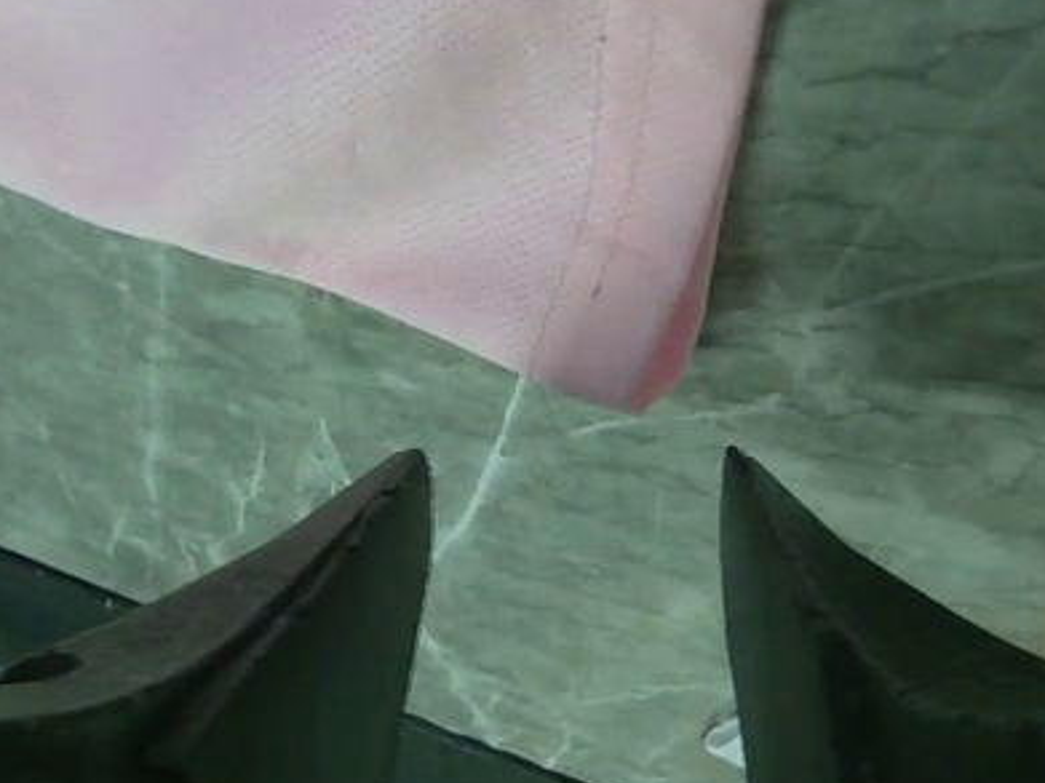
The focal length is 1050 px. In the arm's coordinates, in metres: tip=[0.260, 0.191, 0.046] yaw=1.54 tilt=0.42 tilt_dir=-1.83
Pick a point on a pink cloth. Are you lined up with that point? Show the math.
Pink cloth: at (364, 4)
Spot straight below the gripper: (630, 375)
Error right in the picture ≈ -0.044 m
Error up in the picture ≈ 0.050 m
Picture right, in the arm's axes = (cos(yaw), sin(yaw)) = (cos(1.54), sin(1.54)) = (0.031, 1.000)
Picture up, in the arm's axes = (-sin(yaw), cos(yaw)) = (-1.000, 0.031)
Move = error right × picture right + error up × picture up = -0.044 × (0.031, 1.000) + 0.050 × (-1.000, 0.031) = (-0.051, -0.042) m
New position = tip + move = (0.260, 0.191) + (-0.051, -0.042) = (0.209, 0.149) m
Length of the move = √((-0.051)² + (-0.042)²) = 0.066 m
Lined up (within 0.02 m)? 0.066 ≥ 0.02, so no
